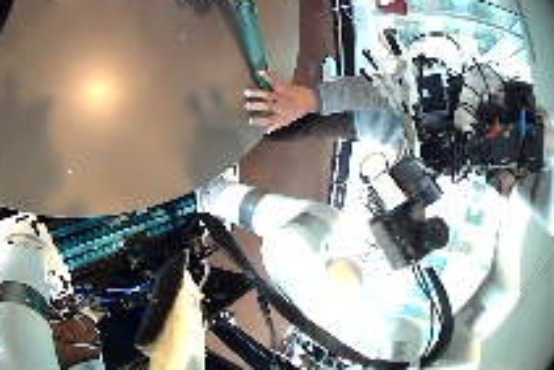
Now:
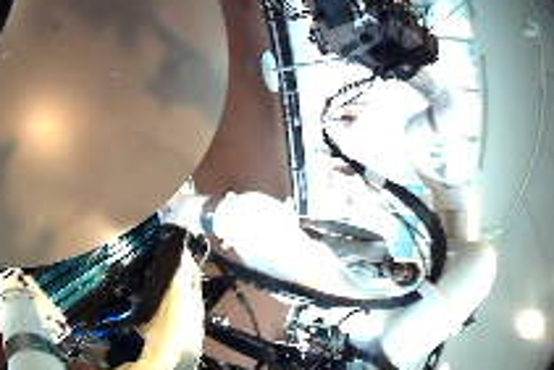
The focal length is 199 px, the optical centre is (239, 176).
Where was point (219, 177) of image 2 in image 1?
[265, 169]
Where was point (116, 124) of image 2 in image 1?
[174, 88]
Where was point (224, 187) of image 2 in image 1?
[268, 181]
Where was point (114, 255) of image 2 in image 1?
[139, 225]
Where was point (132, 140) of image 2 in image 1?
[187, 108]
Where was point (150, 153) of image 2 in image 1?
[203, 127]
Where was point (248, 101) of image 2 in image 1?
hidden
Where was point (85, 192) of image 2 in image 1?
[125, 151]
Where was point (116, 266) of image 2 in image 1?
[138, 236]
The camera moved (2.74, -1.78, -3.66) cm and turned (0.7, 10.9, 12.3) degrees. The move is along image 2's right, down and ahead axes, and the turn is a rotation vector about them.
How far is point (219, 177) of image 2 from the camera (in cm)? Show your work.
Match in image 1: (265, 169)
Lens distortion: small
With the camera's turn undone = (265, 169) rotated by (-0.7, -10.9, -12.3) degrees = (225, 170)
Shift in y = 170 - 177 = -7 px, too small to triangulate
Estimated depth ≈ 181.1 cm
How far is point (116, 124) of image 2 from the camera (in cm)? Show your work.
Match in image 1: (174, 88)
Lens distortion: too large to triangulate
Estimated depth ≈ 31.2 cm
